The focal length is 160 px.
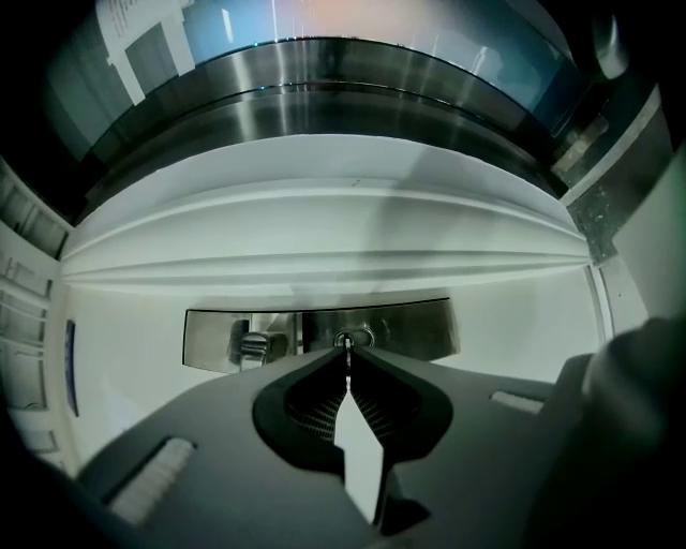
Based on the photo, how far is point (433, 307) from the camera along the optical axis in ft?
0.567

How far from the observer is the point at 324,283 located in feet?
0.512

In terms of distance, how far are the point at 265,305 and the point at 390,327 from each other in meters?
0.141

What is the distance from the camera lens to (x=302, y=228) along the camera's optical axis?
0.516ft

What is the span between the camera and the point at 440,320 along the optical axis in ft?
0.552

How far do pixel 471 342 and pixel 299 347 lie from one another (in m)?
0.204

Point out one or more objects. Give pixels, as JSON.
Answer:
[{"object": "thin metal key", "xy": [347, 344]}]

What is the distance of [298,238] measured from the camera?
0.156 metres

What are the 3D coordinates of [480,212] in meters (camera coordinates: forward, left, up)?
(0.171, -0.179, 0.077)

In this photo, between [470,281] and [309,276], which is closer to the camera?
[309,276]

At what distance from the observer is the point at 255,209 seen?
15.7 centimetres

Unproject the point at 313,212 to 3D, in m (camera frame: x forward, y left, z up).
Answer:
(0.159, 0.033, 0.060)

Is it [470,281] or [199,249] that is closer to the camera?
[199,249]

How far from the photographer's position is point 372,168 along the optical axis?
0.214 meters

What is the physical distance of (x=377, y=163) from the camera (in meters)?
0.216

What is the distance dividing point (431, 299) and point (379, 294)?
0.211 ft
